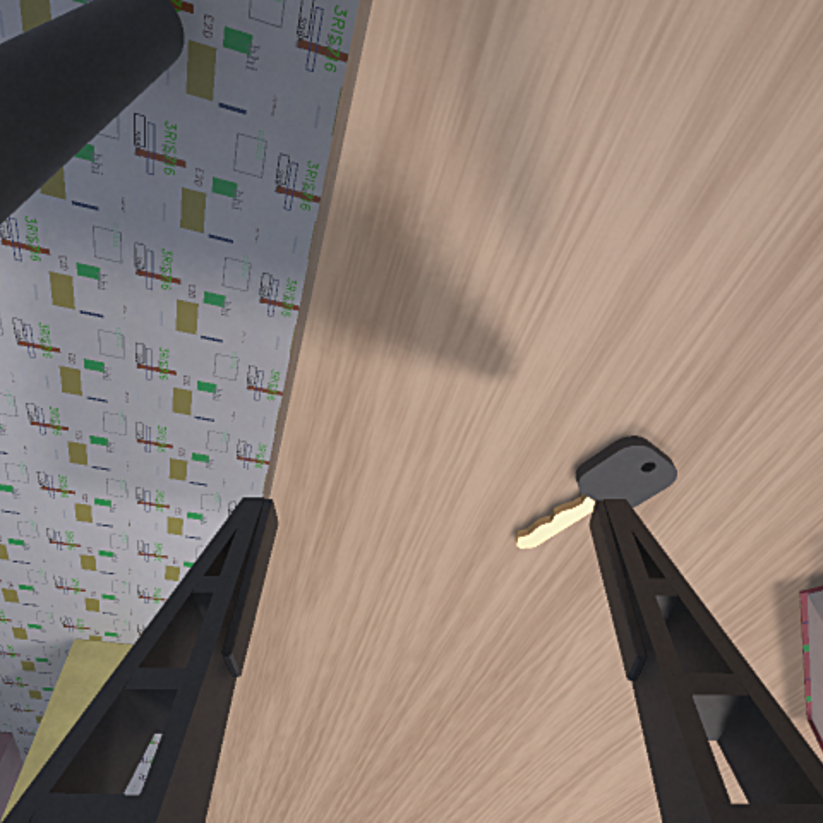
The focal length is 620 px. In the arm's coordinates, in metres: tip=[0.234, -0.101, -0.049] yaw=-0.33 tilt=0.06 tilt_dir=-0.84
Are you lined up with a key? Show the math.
Key: pixel (607, 477)
Spot straight below the gripper: (425, 400)
Error right in the picture ≈ 0.047 m
Error up in the picture ≈ -0.026 m
Picture right, in the arm's axes = (cos(yaw), sin(yaw)) = (cos(-0.33), sin(-0.33)) = (0.946, -0.324)
Picture up, in the arm's axes = (-sin(yaw), cos(yaw)) = (0.324, 0.946)
Move = error right × picture right + error up × picture up = 0.047 × (0.946, -0.324) + (-0.026) × (0.324, 0.946) = (0.036, -0.040) m
Target = tip + move = (0.234, -0.101) + (0.036, -0.040) = (0.270, -0.141) m
Distance to move = √(0.036² + (-0.040)²) = 0.054 m
Lined up (within 0.02 m)? 0.054 ≥ 0.02, so no
